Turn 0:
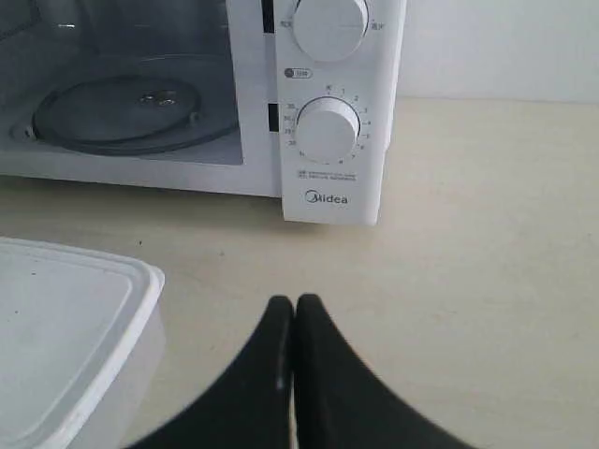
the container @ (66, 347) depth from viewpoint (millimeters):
243
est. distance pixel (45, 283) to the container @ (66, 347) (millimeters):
57
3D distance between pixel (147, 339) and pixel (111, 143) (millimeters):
197
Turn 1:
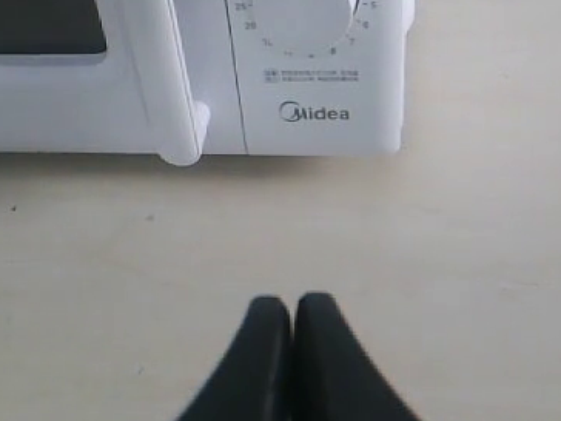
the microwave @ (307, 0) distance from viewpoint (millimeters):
307
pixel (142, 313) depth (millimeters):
339
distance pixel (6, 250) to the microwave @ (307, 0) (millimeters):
193
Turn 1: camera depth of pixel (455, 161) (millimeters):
395
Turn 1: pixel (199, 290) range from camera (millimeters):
345
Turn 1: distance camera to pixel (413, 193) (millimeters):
380
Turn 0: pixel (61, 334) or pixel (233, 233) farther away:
pixel (233, 233)
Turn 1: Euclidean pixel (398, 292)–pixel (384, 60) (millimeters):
103
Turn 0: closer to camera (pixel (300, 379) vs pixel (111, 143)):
pixel (300, 379)
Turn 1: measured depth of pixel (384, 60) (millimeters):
337
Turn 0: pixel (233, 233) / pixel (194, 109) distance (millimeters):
150
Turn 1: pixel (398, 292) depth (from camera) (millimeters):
334
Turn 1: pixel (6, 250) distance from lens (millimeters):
379
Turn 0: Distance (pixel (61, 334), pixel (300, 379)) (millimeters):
203
